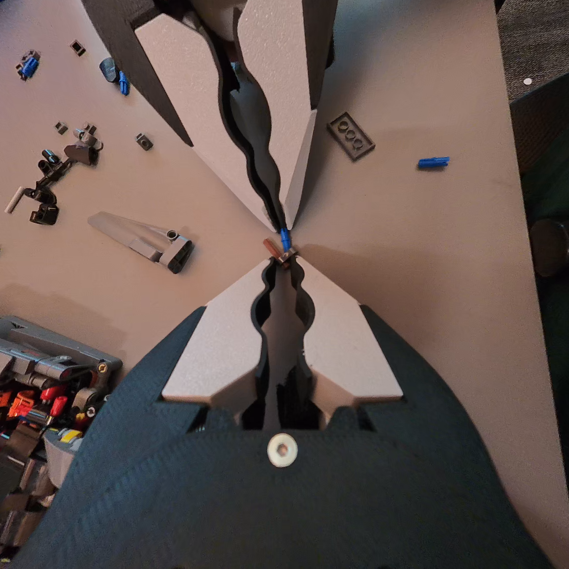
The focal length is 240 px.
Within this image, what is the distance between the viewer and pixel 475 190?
0.142 m

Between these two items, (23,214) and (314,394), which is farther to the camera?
(23,214)

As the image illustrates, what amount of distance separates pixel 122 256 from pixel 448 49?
0.259 metres

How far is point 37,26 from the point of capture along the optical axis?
21.0cm

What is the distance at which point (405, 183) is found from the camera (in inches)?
5.87

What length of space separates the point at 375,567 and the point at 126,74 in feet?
0.530

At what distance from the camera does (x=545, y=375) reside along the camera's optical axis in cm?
12.6

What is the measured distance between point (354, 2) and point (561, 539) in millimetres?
339

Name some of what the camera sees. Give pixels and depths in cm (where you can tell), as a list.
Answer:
- small grey connector [287,255]
- dark plate [351,137]: 15.7 cm
- brown axle [271,246]: 15.3 cm
- partly built grey model [46,369]: 13.1 cm
- loose blue pin [432,162]: 14.3 cm
- grey wedge panel [141,240]: 16.8 cm

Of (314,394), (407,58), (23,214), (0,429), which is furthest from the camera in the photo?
(23,214)

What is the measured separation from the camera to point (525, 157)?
0.198 meters

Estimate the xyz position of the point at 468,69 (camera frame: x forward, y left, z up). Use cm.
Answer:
(15.1, -11.7, 13.6)

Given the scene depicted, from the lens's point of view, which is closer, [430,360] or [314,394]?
[314,394]

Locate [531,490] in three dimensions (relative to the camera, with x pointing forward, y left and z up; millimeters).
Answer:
(122, -126, -105)

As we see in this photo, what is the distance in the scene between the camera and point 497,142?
14.4 cm

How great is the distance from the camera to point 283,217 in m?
0.143

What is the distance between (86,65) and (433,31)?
0.265 metres

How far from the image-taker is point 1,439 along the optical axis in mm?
125
